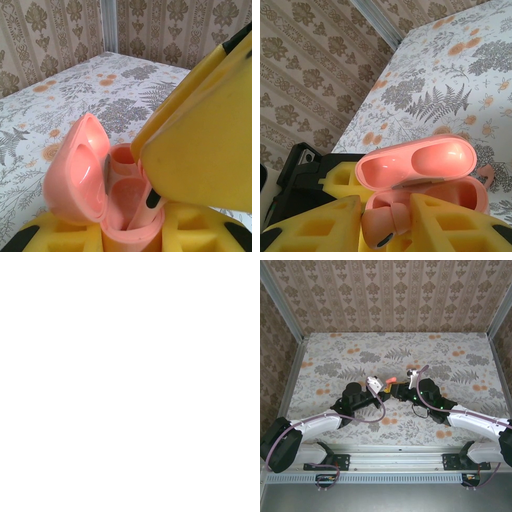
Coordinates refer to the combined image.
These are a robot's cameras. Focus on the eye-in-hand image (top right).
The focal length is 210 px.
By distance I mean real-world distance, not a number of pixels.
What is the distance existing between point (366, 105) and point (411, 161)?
55.5 centimetres

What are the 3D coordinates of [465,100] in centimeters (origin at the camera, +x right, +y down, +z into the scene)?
(14.7, -4.7, 38.1)

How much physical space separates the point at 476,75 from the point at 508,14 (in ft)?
0.540

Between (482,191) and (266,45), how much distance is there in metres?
0.665

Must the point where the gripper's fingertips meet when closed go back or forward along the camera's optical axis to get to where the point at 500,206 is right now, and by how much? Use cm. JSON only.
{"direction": "forward", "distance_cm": 15.5}

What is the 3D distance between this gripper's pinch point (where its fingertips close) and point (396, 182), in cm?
1.5

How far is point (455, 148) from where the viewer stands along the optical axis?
0.303 feet

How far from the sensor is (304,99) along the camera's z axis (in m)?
0.646

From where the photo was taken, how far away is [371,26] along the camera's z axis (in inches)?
29.83

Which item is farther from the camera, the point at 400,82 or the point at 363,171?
the point at 400,82

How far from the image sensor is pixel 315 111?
2.200 ft

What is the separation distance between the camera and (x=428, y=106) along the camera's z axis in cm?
44.0

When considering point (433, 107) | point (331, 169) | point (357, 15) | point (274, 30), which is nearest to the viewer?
point (331, 169)

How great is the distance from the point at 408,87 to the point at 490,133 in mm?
275

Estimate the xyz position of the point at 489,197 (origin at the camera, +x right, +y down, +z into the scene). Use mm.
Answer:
(133, 91, 262)

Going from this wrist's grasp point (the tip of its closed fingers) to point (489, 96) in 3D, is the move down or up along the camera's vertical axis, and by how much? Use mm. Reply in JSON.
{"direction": "up", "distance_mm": 86}

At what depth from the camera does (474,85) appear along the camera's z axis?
38.6cm

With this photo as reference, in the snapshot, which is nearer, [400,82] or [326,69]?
[400,82]

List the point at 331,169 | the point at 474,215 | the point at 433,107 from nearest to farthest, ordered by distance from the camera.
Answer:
the point at 474,215
the point at 331,169
the point at 433,107

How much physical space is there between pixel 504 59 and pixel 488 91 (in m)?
0.074

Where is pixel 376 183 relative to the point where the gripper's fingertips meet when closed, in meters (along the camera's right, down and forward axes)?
(-0.005, -0.005, 0.016)

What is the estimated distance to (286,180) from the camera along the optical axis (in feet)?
0.455

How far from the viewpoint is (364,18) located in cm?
73.7

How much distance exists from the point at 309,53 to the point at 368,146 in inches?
14.36

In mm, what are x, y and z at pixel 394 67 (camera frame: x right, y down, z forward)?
(28, -188, 659)

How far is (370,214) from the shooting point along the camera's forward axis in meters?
0.090

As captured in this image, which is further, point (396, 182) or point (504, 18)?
point (504, 18)
